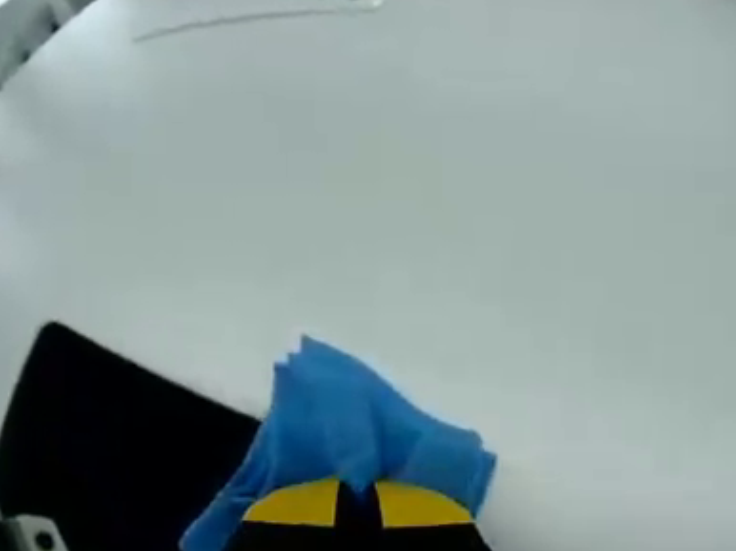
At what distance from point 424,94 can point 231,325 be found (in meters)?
0.17

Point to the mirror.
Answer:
(96, 435)

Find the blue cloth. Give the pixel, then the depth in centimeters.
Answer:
(355, 422), 11.4 centimeters

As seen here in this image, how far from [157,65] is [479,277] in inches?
13.39

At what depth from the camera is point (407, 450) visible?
0.364 feet

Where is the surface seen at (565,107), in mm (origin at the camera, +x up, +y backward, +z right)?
(102, -207, 120)

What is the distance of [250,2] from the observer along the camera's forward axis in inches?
13.30

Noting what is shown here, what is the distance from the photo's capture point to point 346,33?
271mm

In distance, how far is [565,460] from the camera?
12.4cm

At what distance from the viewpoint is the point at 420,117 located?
0.695 feet

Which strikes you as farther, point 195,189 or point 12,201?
point 12,201

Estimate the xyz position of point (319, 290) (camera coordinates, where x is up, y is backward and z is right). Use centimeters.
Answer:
(-0.6, -16.8, -2.0)

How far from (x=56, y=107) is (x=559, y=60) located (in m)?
0.49

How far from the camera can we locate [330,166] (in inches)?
7.92

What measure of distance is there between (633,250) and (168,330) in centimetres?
22.0

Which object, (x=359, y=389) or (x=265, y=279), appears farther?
(x=265, y=279)

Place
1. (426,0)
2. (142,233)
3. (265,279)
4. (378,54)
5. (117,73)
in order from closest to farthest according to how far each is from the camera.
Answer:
(265,279)
(142,233)
(378,54)
(426,0)
(117,73)

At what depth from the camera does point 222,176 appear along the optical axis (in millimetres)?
209

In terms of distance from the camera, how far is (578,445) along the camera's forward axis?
126 millimetres
